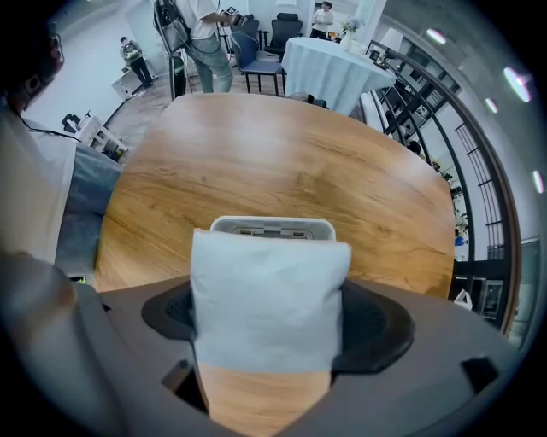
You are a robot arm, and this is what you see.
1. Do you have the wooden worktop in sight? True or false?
true
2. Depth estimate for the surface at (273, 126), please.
approximately 24.0 cm
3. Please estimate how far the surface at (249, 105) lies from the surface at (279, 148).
approximately 16.2 cm
